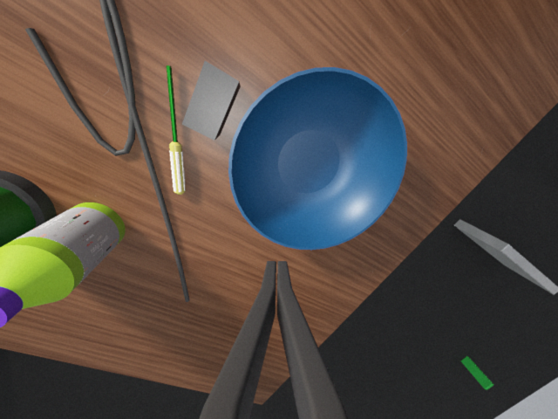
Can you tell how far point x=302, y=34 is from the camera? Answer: 22.8cm
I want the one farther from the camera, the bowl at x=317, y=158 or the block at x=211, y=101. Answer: The bowl
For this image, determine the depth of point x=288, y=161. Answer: 27.5cm
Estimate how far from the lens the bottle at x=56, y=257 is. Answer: 19.1cm
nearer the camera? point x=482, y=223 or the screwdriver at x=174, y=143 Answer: The screwdriver at x=174, y=143
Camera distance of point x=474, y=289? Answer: 176.0cm
